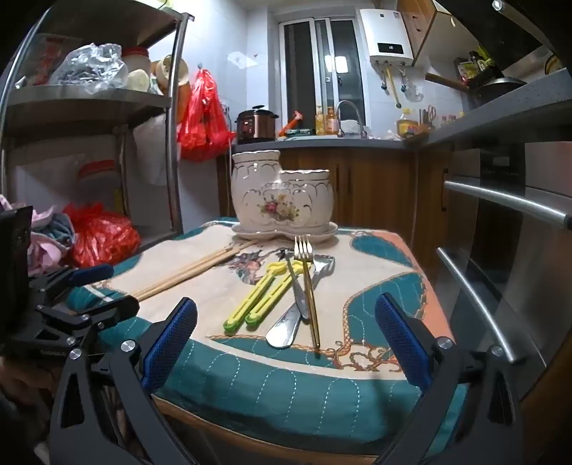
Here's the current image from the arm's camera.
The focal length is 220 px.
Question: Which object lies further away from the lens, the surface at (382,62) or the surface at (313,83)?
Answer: surface at (313,83)

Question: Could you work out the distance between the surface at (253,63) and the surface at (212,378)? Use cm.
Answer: 208.0

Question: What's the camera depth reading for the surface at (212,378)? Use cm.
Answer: 11.5

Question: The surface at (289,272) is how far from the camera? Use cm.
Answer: 25.2

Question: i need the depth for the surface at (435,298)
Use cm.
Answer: 18.2

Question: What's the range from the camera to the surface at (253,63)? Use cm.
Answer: 145.1

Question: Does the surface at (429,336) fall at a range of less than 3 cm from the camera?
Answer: no

